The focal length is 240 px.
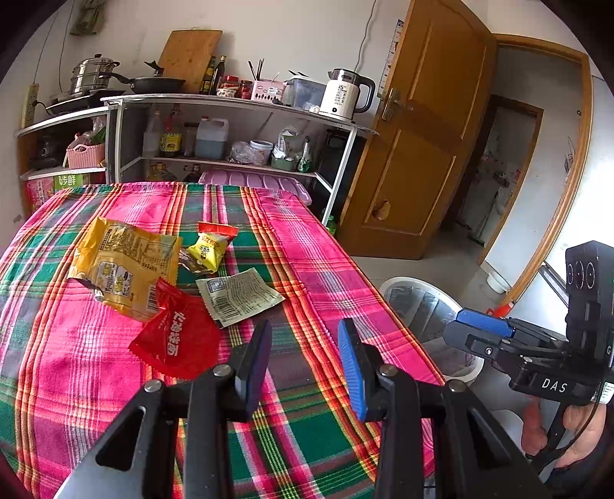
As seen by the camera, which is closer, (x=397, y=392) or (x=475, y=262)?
(x=397, y=392)

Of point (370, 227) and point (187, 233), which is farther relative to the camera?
point (370, 227)

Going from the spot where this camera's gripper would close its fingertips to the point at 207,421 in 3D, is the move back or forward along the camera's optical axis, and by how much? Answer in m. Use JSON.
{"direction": "back", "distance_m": 0.080}

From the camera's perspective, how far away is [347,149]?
3.038 ft

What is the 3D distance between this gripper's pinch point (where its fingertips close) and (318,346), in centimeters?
9.3

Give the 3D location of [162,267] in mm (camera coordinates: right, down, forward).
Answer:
(-146, 4, 214)

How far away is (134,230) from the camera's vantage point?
203 millimetres

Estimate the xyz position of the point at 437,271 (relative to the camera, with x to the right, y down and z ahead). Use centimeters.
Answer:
(102.3, 5.5, 160.5)

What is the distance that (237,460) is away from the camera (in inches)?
4.36

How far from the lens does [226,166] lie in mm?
1161

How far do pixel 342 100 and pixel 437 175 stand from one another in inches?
31.38

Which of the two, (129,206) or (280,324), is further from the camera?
(129,206)

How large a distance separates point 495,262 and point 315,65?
7.910ft

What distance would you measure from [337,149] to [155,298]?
126.0 cm

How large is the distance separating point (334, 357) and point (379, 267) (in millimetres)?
1274

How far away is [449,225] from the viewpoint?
2596 mm

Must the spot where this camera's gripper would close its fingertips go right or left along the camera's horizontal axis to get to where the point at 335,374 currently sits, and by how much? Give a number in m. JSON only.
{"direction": "right", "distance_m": 0.029}

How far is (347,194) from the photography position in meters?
1.232

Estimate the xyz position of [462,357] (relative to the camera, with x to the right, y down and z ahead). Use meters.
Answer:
(0.309, 0.181, 0.357)

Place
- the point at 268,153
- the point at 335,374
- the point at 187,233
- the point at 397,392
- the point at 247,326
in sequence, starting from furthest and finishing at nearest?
the point at 268,153, the point at 187,233, the point at 247,326, the point at 335,374, the point at 397,392

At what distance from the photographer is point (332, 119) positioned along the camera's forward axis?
2.710ft

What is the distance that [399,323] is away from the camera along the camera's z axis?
268 mm

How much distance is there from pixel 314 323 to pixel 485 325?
17.0 centimetres

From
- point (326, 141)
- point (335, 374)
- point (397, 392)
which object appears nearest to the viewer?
point (397, 392)

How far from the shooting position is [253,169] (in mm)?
1222

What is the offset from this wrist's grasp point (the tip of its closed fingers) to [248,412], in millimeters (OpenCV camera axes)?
(-18, 13, -67)

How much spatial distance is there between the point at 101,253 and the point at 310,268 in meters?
0.250
